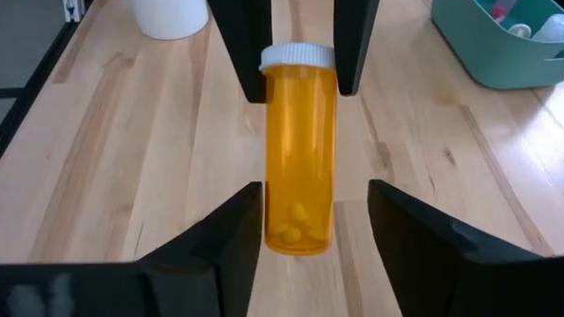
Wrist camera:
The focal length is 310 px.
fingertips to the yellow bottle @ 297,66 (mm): 45
